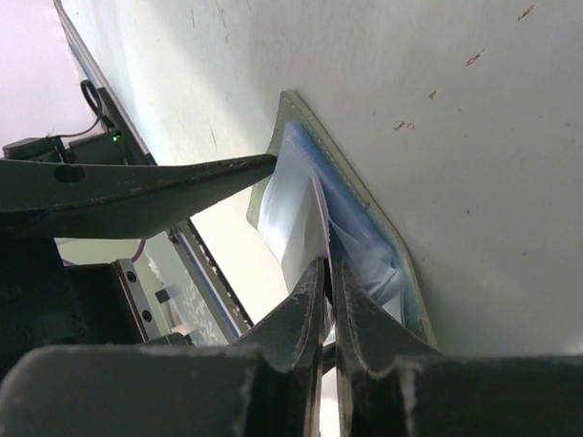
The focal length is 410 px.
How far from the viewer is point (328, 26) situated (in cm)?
12.9

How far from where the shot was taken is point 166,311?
962 mm

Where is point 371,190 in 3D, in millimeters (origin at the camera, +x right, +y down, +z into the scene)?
(28, -10, 142)

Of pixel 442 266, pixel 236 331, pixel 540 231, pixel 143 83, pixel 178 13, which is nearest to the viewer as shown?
pixel 540 231

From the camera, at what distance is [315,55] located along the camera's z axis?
0.141m

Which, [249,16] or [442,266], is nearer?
[442,266]

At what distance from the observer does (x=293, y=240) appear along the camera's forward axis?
19.4 cm

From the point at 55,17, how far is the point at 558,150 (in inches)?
31.88

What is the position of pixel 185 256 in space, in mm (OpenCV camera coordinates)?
(-127, 46, 516)

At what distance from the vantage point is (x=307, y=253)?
176mm

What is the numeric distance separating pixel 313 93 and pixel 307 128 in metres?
0.014

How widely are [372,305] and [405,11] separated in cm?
7.4

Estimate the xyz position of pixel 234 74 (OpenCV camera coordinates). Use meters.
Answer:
(-0.027, -0.070, 0.205)

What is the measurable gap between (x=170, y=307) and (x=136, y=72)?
0.666m

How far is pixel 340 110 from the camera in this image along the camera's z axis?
141mm

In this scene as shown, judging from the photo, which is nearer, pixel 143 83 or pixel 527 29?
pixel 527 29

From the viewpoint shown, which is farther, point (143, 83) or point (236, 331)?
point (236, 331)

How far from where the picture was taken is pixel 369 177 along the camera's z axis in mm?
141

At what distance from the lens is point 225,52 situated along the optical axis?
8.03 inches

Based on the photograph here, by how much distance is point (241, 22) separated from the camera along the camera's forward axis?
178mm

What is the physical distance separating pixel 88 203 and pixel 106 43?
0.377m

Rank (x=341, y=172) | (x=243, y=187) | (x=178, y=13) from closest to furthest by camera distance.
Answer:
(x=341, y=172)
(x=243, y=187)
(x=178, y=13)

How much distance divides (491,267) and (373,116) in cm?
5.7
